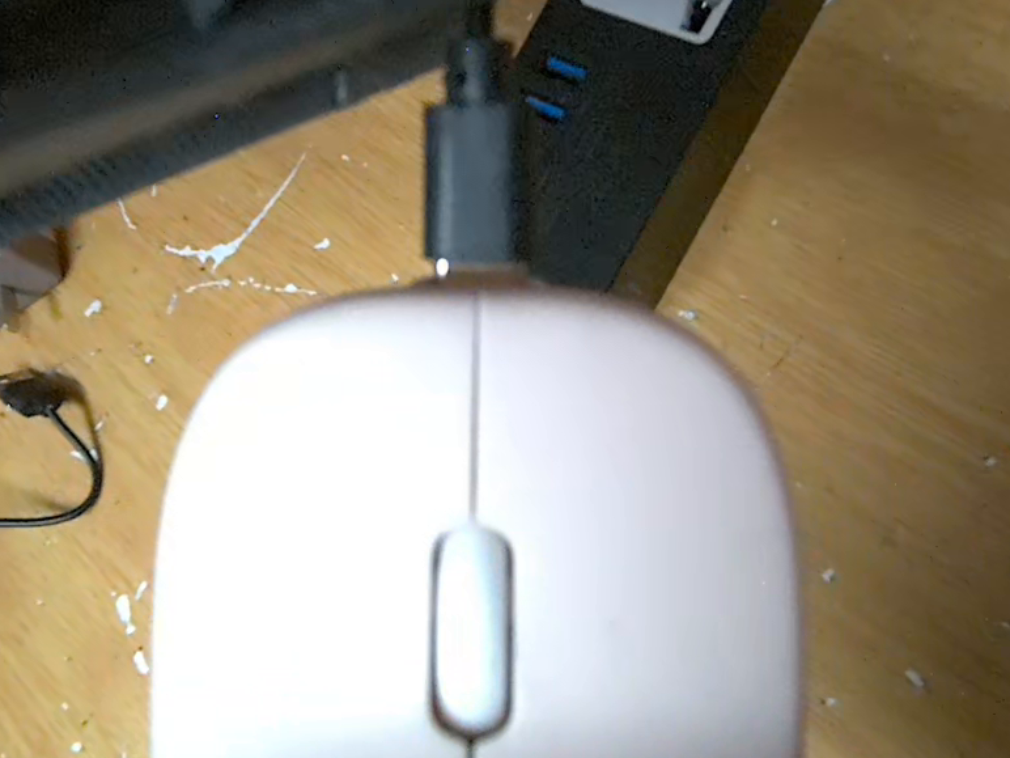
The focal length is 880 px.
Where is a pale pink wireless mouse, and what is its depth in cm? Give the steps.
Position in the image: (482, 601)
Endpoints: (151, 710), (800, 710)
Span in pixels = 800 - 151 = 649 px
Physical span ≈ 5.1 cm
Depth = focal length · physical span / span in pixels = 880 · 5.1 / 649 = 6.9 cm
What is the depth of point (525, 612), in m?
0.068
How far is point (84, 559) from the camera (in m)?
0.264
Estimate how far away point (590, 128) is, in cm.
19.5
